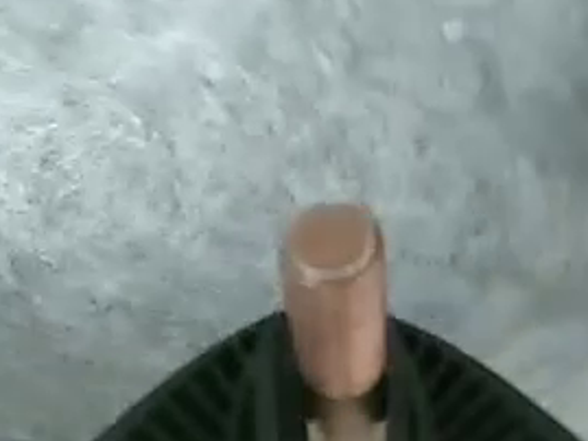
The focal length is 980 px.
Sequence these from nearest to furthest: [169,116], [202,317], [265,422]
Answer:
[265,422], [169,116], [202,317]

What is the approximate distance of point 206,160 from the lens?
0.18 meters

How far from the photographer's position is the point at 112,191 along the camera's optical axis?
0.18 metres

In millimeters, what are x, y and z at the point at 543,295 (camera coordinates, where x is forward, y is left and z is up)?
(176, -45, -14)

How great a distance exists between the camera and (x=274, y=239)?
0.597 feet

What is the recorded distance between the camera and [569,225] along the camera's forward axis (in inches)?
6.58

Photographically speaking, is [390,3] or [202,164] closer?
[390,3]

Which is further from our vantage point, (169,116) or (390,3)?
(169,116)

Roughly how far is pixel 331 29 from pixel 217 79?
0.072 ft

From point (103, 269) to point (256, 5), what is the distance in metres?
0.06

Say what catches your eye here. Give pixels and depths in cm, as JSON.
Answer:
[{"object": "copper-coloured bolt", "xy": [335, 280], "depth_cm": 10.0}]

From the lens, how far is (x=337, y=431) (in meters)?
0.12

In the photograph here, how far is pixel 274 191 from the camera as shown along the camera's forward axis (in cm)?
17.6

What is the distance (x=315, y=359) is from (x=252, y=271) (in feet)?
0.25

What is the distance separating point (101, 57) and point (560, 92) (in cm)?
7.6

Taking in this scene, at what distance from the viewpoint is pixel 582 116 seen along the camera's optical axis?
0.15 meters

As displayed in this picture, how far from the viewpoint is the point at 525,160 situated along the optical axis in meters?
0.16

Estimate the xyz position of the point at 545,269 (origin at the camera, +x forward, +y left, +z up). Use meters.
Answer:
(0.173, -0.045, -0.009)
